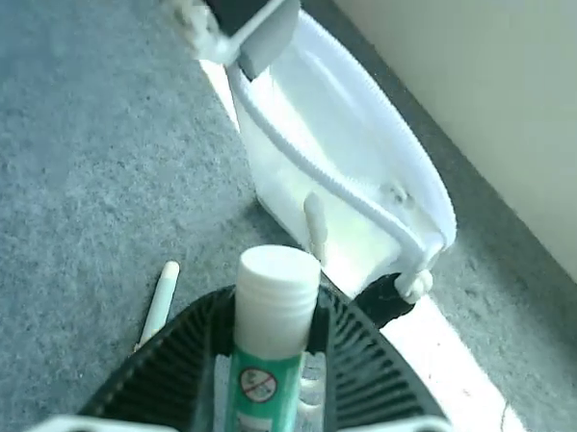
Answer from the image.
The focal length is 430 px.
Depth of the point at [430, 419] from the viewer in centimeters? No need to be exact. 8 centimetres.
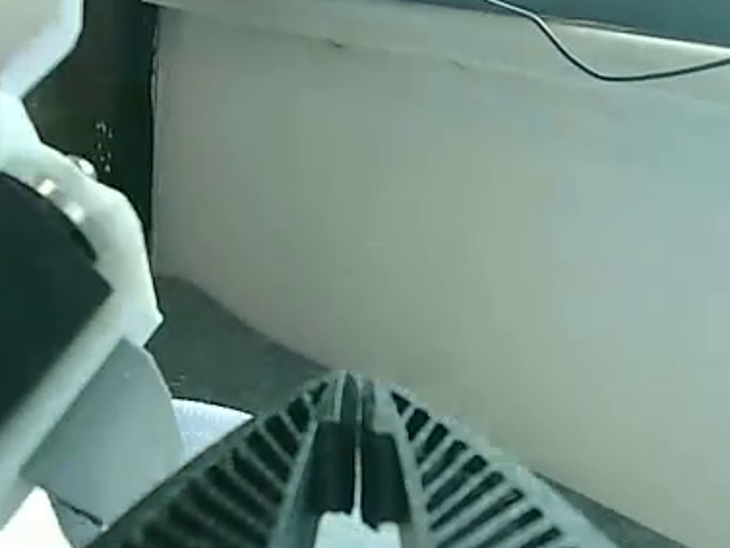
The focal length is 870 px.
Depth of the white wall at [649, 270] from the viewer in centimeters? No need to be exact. 46 centimetres.
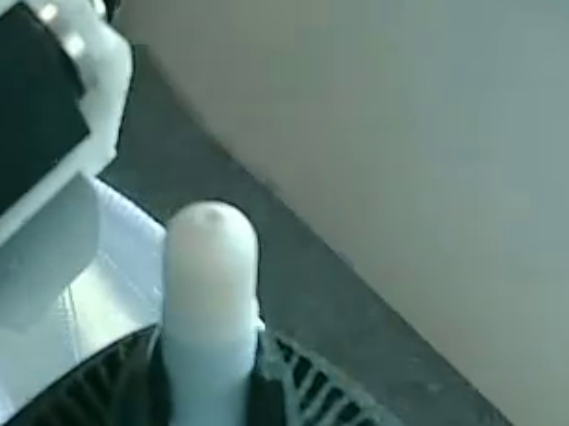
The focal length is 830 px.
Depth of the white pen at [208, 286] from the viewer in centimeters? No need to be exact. 12 centimetres.
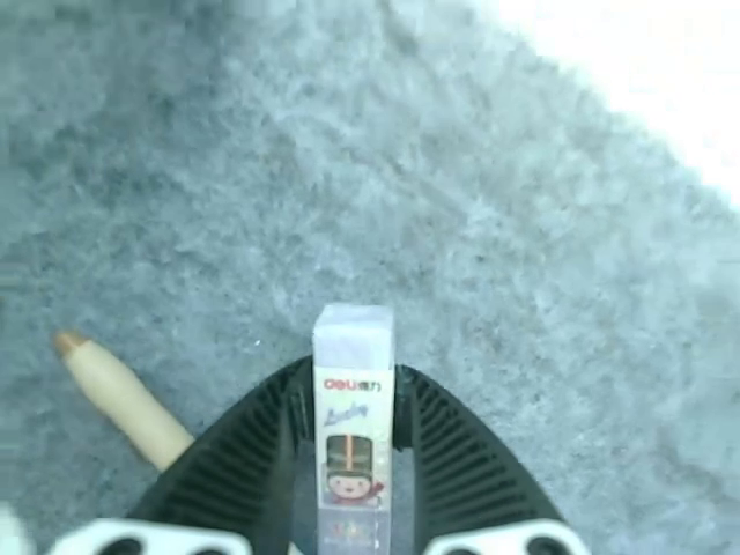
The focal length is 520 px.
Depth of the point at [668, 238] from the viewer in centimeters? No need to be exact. 13 centimetres.
